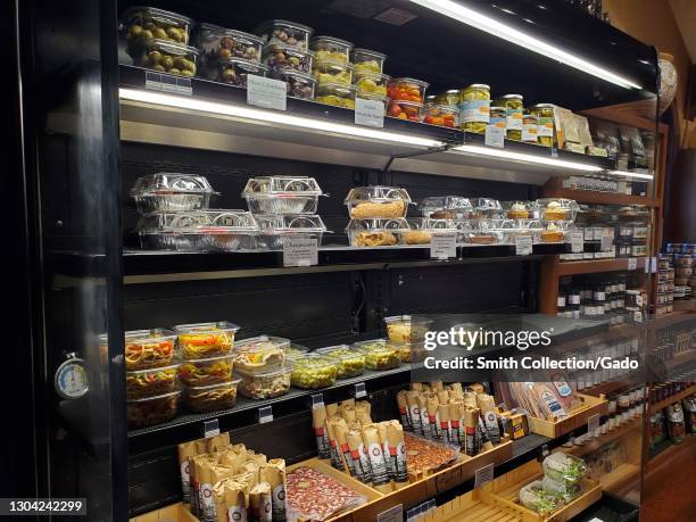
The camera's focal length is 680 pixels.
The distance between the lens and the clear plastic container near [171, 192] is 4.9 feet.
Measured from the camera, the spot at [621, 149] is 9.9 feet away.
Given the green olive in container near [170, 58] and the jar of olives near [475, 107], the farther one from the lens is the jar of olives.
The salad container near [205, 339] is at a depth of 5.1 feet.
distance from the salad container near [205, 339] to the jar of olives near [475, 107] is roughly 3.4 feet
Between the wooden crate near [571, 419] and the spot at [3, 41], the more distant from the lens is the wooden crate near [571, 419].
